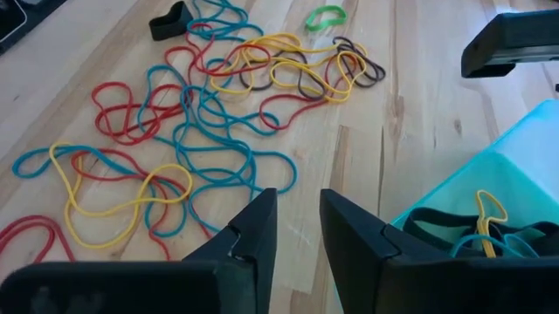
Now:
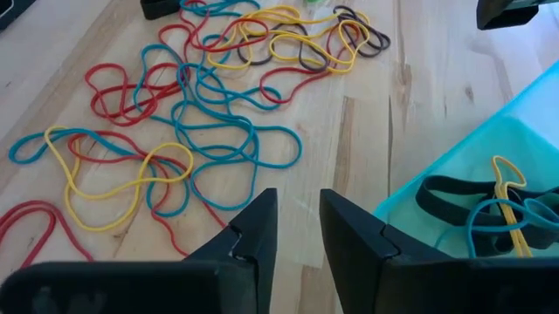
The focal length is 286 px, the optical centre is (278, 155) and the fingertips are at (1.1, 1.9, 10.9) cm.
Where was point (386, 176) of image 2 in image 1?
[376, 207]
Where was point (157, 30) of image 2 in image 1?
[164, 51]
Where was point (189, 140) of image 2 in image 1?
[189, 162]
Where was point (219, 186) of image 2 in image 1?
[216, 209]
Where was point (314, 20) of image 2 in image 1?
[314, 49]
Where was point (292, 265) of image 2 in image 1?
[282, 289]
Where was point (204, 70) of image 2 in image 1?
[207, 93]
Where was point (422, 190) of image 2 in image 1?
[409, 221]
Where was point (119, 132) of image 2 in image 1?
[121, 150]
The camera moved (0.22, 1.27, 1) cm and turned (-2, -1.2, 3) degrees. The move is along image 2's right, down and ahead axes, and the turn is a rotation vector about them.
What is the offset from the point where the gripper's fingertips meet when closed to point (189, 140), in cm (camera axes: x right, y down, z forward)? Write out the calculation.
In image 1: (189, 162)
Lens distortion: small
With the camera's turn undone = (189, 162) rotated by (2, 1.2, -3) degrees = (196, 156)
Disparity in y = 156 − 140 = 16 px
Pixels from centre = 156 − 155 = 1 px
Depth = (focal length × move down − pixels from centre × move ahead) ÷ disparity = (286 × 1.27 − 1 × 1) ÷ 16 = (363.22 − 1) ÷ 16 = 362.22 ÷ 16 = 22.6 cm
Right of the camera = (x − centre x) × depth ÷ focal length = (189 − 278) × 22.6 ÷ 286 = -7.0 cm
Down from the camera = (y − centre y) × depth ÷ focal length = (140 − 155) × 22.6 ÷ 286 = -1.2 cm
Offset = (right, down, depth) − fingertips = (-7.0, -1.2, 22.6) − (1.1, 1.9, 10.9) = (-8.1, -3.1, 11.7) cm
Between the fingers? no
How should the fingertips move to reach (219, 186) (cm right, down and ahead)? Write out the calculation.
In image 1: (216, 209)
Lens distortion: small
With the camera's turn undone = (216, 209) rotated by (2, 1.2, -3) degrees = (225, 201)
Disparity in y = 201 − 186 = 15 px
Pixels from centre = 201 − 155 = 46 px
Depth = (focal length × move down − pixels from centre × move ahead) ÷ disparity = (286 × 1.27 − 46 × 1) ÷ 15 = (363.22 − 46) ÷ 15 = 317.22 ÷ 15 = 21.1 cm
Right of the camera = (x − centre x) × depth ÷ focal length = (219 − 278) × 21.1 ÷ 286 = -4.4 cm
Down from the camera = (y − centre y) × depth ÷ focal length = (186 − 155) × 21.1 ÷ 286 = 2.3 cm
Offset = (right, down, depth) − fingertips = (-4.4, 2.3, 21.1) − (1.1, 1.9, 10.9) = (-5.5, 0.4, 10.2) cm
Between the fingers? no
